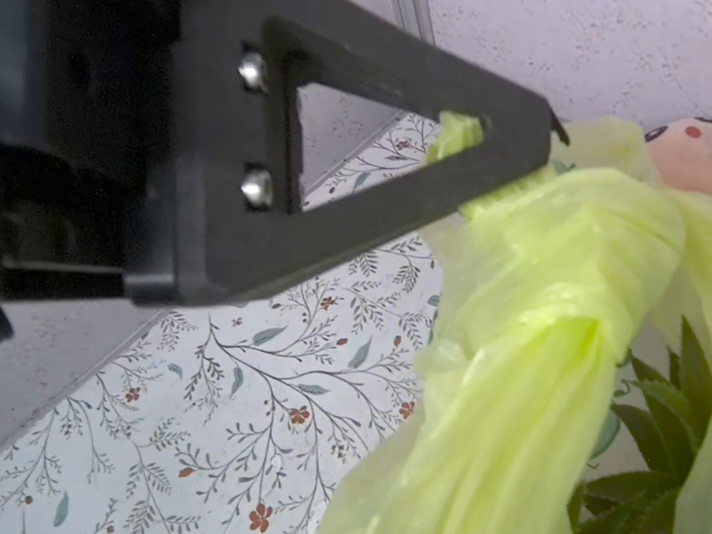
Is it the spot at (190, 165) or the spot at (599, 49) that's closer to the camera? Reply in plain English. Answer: It looks like the spot at (190, 165) is nearer.
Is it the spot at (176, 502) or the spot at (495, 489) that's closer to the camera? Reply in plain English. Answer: It looks like the spot at (495, 489) is nearer.
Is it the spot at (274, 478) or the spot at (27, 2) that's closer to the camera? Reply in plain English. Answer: It looks like the spot at (27, 2) is nearer.
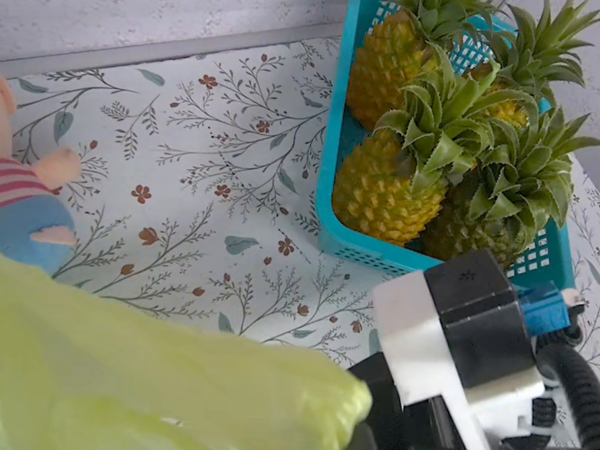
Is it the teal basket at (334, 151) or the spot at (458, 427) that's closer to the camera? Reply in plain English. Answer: It looks like the spot at (458, 427) is nearer.
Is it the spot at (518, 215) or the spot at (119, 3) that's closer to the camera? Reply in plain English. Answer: It looks like the spot at (518, 215) is nearer.
